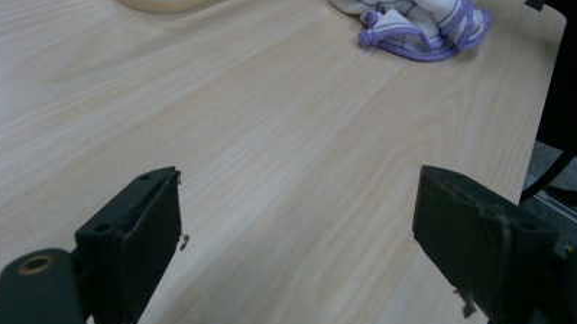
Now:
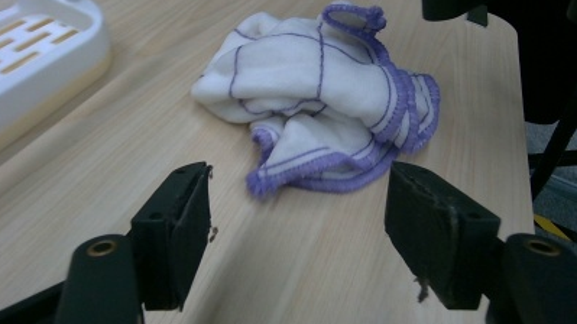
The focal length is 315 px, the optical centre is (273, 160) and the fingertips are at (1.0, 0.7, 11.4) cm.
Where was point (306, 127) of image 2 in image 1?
[400, 13]
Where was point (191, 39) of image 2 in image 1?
out of view
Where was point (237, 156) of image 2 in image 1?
[350, 30]
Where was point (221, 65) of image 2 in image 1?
out of view
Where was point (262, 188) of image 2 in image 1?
[369, 39]
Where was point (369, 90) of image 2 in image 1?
out of view
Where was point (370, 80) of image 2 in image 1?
out of view
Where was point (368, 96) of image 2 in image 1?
out of view
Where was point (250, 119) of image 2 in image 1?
[363, 10]
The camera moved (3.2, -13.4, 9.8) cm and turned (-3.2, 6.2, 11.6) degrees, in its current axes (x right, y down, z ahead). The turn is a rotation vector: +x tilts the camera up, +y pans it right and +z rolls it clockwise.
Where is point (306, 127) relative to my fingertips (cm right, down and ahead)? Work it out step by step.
Same point in image 1: (400, 13)
Lens distortion: small
Corrected for the turn = (400, 13) rotated by (3.2, -6.2, -11.6) degrees = (332, -23)
Disparity in y = -23 - 127 = -150 px
Pixels from centre = -23 - 160 = -183 px
Depth = (focal length · move down - pixels from centre · move ahead) / disparity = (315 · (-13.4) - (-183) · 9.8) / (-150) = (-4221 - (-1793.4)) / (-150) = -2427.6 / (-150) = 16.2 cm
Right of the camera = (x - centre x) · depth / focal length = (306 - 273) · 16.2 / 315 = 1.7 cm
Down from the camera = (y - centre y) · depth / focal length = (127 - 160) · 16.2 / 315 = -1.7 cm
From the fingertips = (right, down, depth) - fingertips = (1.7, -1.7, 16.2) - (1.0, 0.7, 11.4) = (0.7, -2.4, 4.8) cm
Would the fingertips close on that exact spot? no
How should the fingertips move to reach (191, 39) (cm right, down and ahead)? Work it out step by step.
Same point in image 1: out of view, so can't triangulate
Depth by eye ≈ 22.0 cm
Right of the camera = (x - centre x) · depth / focal length = (191 - 273) · 22.0 / 315 = -5.7 cm
Down from the camera = (y - centre y) · depth / focal length = (39 - 160) · 22.0 / 315 = -8.5 cm
From the fingertips = (right, down, depth) - fingertips = (-5.7, -8.5, 22.0) - (1.0, 0.7, 11.4) = (-6.7, -9.2, 10.6) cm
Would the fingertips close on that exact spot? no
